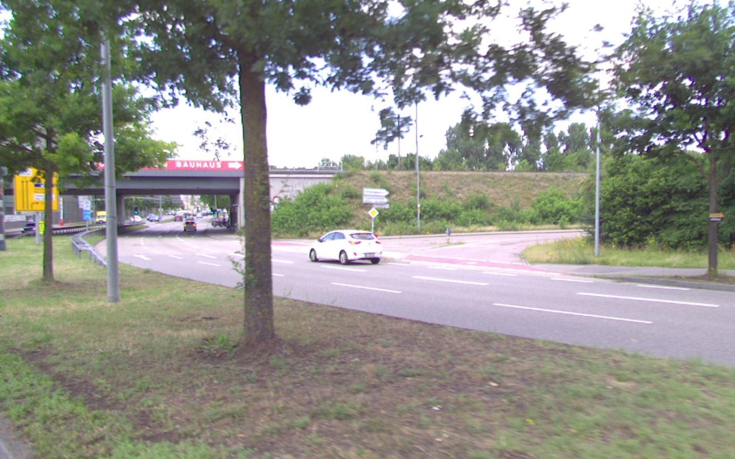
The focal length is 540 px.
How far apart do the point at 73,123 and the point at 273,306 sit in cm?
680

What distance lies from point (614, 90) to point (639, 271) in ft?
57.7

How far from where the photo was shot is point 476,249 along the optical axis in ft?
122

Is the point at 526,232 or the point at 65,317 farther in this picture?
the point at 526,232

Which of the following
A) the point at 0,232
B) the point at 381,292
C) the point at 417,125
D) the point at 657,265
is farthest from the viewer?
the point at 0,232

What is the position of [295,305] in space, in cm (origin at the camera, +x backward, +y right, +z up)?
(-1056, -136, -144)

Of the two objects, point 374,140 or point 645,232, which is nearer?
point 374,140

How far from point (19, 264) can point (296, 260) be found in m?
12.4

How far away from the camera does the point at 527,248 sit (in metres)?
37.8

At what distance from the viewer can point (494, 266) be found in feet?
84.4

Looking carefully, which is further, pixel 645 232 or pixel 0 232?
pixel 0 232

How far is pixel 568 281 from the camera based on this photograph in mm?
17622

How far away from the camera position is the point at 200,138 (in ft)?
27.2

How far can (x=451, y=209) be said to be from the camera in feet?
174

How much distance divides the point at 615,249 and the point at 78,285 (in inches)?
927

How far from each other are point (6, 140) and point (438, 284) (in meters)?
11.7

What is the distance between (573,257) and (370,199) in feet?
99.6

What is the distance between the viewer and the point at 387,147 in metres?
3.77

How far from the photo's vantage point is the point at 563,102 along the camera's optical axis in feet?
18.3

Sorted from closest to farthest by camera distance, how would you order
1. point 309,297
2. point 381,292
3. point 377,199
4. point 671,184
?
point 309,297 < point 381,292 < point 671,184 < point 377,199

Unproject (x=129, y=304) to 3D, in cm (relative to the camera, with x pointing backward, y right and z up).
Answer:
(-1132, -475, -147)

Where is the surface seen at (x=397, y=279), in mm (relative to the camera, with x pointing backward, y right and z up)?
(-18387, 1085, -1664)

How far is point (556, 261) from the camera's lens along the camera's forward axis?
24.2m
